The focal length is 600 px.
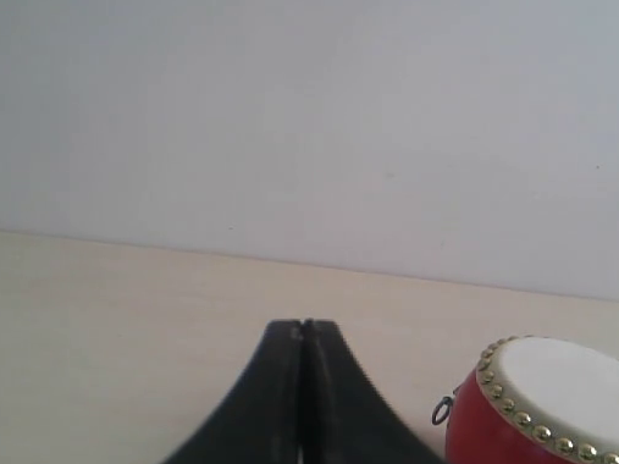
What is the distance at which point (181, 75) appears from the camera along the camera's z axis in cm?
60.5

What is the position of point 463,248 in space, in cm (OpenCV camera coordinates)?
(18.0, 1.9, 71.0)

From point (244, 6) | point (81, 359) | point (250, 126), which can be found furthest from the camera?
point (250, 126)

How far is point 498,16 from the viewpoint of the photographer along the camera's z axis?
0.597m

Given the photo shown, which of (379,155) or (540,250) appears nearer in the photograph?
(379,155)

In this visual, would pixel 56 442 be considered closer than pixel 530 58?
Yes

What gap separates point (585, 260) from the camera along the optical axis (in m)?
0.725

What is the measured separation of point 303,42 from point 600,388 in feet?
1.339

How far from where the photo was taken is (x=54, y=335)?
507 millimetres

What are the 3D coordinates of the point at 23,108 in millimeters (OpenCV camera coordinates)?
(-293, -127, 612)

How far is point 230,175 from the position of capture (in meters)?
0.655

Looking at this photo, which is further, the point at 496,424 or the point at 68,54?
the point at 68,54

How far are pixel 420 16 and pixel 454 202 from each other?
0.685 ft

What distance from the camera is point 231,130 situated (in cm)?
63.3

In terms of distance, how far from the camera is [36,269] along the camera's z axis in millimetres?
607

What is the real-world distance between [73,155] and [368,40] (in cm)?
33.2

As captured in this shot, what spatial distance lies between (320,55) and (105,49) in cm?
21.4

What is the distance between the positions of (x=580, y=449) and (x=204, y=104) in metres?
0.462

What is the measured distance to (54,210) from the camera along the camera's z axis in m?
0.663

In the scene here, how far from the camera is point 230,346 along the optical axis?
1.744 feet

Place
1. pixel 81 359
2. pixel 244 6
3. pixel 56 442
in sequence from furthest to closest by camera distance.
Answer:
pixel 244 6
pixel 81 359
pixel 56 442

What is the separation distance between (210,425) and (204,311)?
1.666 feet

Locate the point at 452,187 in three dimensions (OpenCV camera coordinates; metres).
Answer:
(0.160, -0.050, 0.675)
